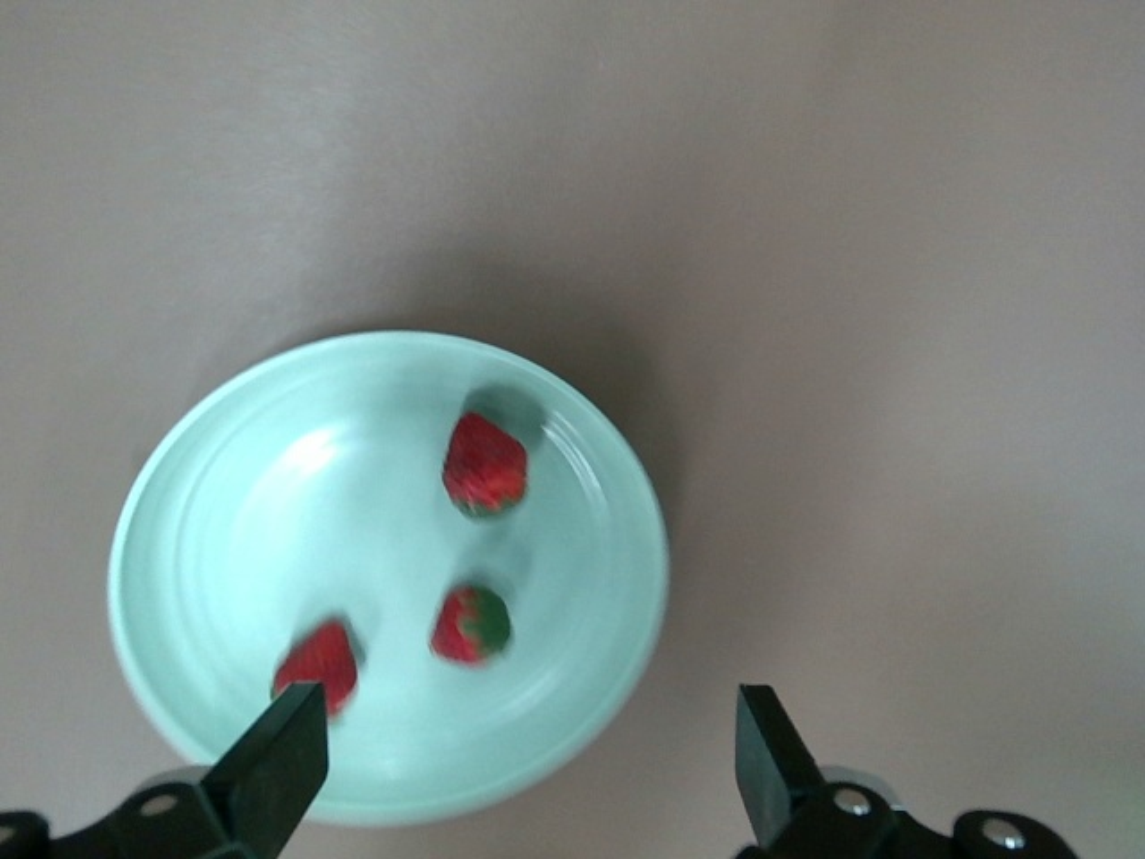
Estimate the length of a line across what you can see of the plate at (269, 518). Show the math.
Actual size ~ 20.2 cm
Opposite edges: (149, 460), (633, 692)
Size in pixels = sqrt((633 - 149)**2 + (692 - 460)**2) = 537 px
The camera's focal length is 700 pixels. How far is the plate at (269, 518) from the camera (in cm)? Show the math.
Distance = focal length * actual size / size in pixels = 700 * 20.2 / 537 = 26.3 cm
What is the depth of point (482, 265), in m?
0.252
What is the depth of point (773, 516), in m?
0.305
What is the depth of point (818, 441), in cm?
29.9
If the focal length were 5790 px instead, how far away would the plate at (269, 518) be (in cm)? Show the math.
Distance = focal length * actual size / size in pixels = 5790 * 20.2 / 537 = 217.8 cm
